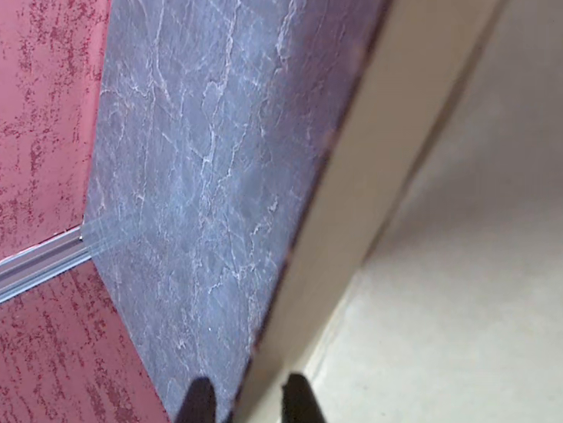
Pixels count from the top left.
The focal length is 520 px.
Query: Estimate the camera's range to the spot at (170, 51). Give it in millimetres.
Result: about 335 mm
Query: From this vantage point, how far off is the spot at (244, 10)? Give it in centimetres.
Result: about 26.2 cm
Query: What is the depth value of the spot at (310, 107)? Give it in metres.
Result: about 0.254 m
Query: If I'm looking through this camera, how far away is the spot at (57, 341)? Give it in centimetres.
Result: about 69.0 cm
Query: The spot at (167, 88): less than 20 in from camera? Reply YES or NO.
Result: YES
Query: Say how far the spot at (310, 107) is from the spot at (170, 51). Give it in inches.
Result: about 5.2 in
